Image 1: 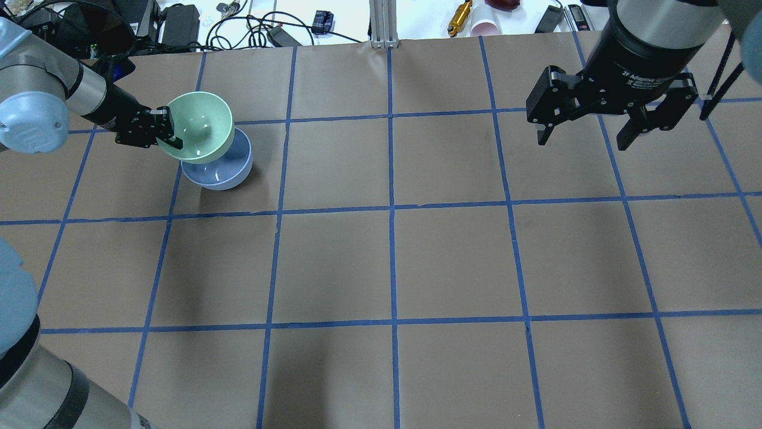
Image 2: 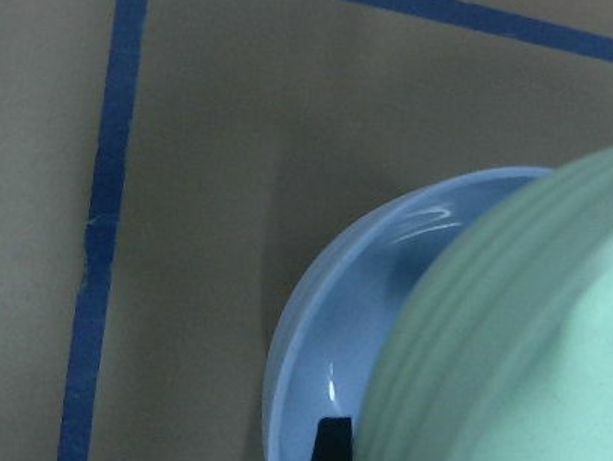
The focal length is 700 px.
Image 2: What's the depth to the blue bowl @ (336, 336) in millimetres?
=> 234 mm.
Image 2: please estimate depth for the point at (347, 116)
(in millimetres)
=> 255 mm.
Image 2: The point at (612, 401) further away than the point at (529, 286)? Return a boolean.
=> True
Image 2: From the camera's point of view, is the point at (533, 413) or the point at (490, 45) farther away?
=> The point at (490, 45).
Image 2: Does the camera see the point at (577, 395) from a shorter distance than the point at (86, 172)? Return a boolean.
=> True
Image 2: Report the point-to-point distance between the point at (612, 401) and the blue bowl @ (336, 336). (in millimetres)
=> 90 mm.
